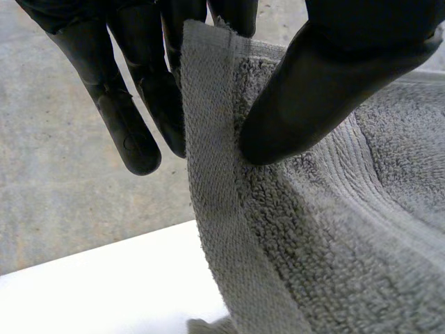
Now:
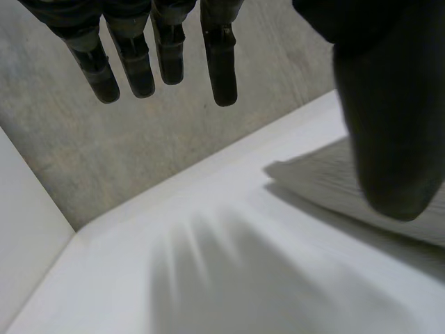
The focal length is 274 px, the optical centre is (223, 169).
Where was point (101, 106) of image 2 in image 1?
[54, 142]
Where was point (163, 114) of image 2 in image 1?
[124, 169]
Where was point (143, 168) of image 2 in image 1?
[81, 225]
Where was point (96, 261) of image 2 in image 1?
out of view
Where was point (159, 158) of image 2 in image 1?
[104, 217]
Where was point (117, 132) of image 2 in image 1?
[64, 176]
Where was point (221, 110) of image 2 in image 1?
[189, 181]
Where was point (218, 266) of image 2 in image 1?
out of view
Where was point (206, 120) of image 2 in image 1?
[171, 187]
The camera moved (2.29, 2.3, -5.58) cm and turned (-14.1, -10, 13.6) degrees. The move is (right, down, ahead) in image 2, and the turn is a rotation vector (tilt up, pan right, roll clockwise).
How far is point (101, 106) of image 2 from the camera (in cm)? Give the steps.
Same point in image 1: (54, 142)
Lens distortion: small
With the camera's turn undone = (54, 142) rotated by (14.1, 10, -13.6) degrees = (100, 111)
Parallax in y = 111 − 106 = 5 px, too small to triangulate
Depth ≈ 53.5 cm
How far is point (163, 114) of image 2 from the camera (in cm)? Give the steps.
Same point in image 1: (124, 169)
Lens distortion: small
With the camera's turn undone = (124, 169) rotated by (14.1, 10, -13.6) degrees = (168, 120)
Parallax in y = 120 − 114 = 6 px, too small to triangulate
Depth ≈ 56.6 cm
